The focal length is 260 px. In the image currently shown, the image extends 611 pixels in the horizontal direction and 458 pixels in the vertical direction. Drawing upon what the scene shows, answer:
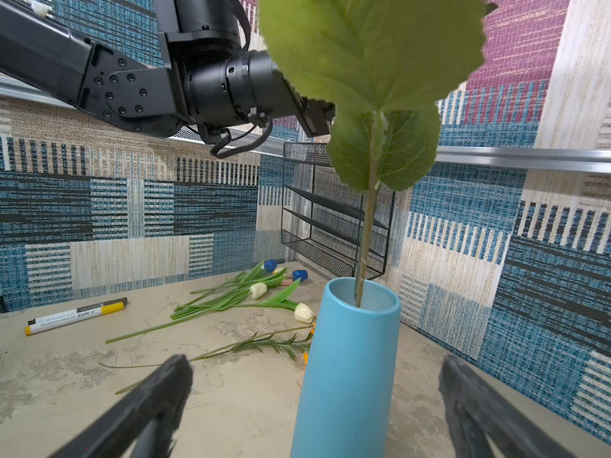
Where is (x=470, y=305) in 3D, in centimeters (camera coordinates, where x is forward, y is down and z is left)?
(53.8, 15.3, -35.3)

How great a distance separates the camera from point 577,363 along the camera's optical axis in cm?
41.4

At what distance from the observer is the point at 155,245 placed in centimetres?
72.0

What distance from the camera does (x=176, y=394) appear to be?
8.9 cm

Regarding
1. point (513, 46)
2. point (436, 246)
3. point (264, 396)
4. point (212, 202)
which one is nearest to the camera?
point (264, 396)

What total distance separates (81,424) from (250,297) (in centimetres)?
36.1

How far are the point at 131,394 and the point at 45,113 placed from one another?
2.383 ft

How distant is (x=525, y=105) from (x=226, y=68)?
514 millimetres

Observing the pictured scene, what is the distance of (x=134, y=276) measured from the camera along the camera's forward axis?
0.706m

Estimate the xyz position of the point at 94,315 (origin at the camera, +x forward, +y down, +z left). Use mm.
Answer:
(526, 159, 416)

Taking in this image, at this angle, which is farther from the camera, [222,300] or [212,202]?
[212,202]

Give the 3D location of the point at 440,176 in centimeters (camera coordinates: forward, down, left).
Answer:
(57.3, -11.2, -30.7)

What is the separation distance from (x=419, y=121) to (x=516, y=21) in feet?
1.708

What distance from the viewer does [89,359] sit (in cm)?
42.7

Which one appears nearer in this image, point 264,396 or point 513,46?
point 264,396

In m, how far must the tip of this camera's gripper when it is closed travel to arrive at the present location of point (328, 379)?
0.151

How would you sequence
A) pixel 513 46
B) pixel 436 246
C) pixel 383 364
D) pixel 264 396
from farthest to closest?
pixel 436 246, pixel 513 46, pixel 264 396, pixel 383 364

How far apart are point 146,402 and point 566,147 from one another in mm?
605

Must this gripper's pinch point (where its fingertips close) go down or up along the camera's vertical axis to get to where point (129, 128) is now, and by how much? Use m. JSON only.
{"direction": "up", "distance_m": 0.133}

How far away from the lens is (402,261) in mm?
659

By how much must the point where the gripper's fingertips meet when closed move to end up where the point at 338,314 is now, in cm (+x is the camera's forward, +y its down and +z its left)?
(12.6, 1.9, -2.6)

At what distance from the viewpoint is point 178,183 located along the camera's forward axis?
720 mm

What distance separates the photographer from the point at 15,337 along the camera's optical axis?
45.5 centimetres

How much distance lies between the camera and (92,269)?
65.0cm

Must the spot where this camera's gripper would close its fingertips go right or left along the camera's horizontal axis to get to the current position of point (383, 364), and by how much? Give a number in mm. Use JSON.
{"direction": "right", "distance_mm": 65}

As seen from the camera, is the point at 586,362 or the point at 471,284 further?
the point at 471,284

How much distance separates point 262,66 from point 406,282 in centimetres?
58.3
